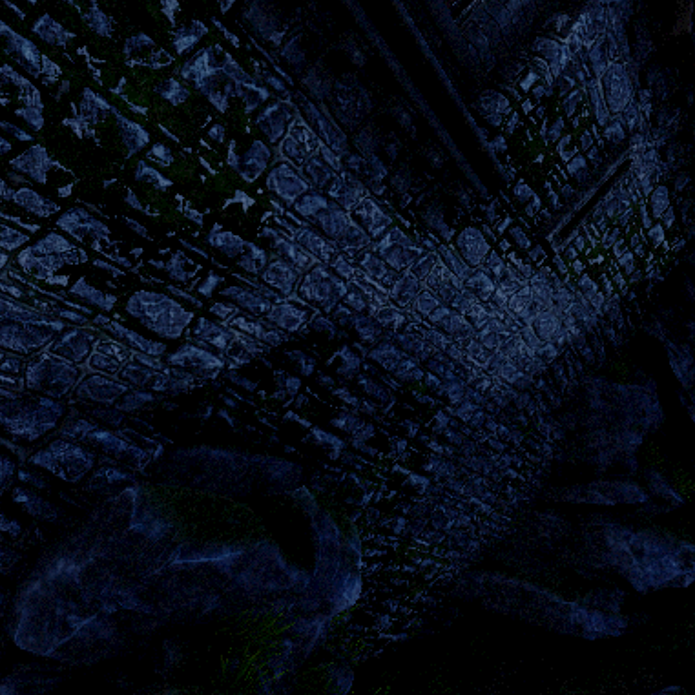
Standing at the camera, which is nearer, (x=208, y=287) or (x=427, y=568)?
(x=208, y=287)

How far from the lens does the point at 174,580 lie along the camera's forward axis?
7079 millimetres

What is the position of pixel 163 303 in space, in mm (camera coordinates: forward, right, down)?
(7624, -2212, -548)

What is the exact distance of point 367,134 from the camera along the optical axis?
7.27 metres

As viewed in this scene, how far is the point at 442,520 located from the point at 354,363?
5816 millimetres

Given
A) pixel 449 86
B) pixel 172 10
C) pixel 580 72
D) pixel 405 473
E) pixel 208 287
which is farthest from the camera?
pixel 405 473

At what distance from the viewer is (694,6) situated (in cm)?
720

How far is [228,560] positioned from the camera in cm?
730

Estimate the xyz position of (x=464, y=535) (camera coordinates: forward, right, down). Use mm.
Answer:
(14357, 2986, 4669)

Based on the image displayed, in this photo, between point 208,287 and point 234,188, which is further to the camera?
point 208,287

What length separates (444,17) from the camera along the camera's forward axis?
7355 mm

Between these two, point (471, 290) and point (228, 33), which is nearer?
point (228, 33)

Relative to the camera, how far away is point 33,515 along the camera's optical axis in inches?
298

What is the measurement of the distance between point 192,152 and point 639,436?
1331 centimetres

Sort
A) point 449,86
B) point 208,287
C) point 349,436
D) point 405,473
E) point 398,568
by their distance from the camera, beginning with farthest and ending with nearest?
point 398,568 → point 405,473 → point 349,436 → point 208,287 → point 449,86

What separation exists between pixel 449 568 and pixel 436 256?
8.79m

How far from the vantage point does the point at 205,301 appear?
25.9 ft

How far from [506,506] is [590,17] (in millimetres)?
11247

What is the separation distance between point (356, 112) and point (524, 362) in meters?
7.30

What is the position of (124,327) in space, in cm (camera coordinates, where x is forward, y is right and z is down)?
(758, -264, -25)

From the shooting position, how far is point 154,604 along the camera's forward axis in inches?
282

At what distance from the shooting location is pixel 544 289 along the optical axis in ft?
37.2

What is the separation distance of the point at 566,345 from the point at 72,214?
10395 millimetres
